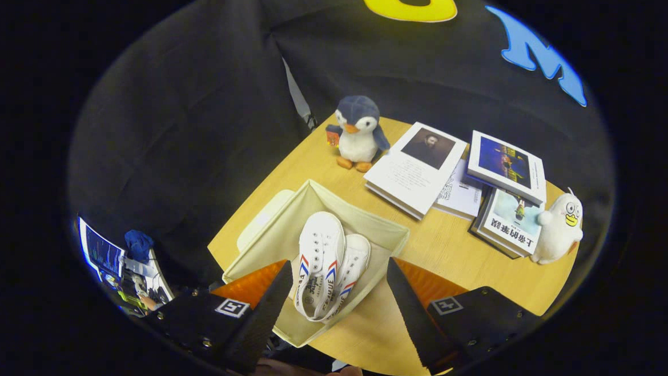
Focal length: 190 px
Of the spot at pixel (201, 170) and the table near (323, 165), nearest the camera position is the table near (323, 165).
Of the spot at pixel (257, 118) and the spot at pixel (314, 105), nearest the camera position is the spot at pixel (257, 118).
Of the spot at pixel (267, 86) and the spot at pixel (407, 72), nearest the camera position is the spot at pixel (407, 72).
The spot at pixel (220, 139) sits 74 centimetres from the camera.
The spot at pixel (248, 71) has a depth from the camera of 67 centimetres.
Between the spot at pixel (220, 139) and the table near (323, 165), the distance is 55 centimetres.
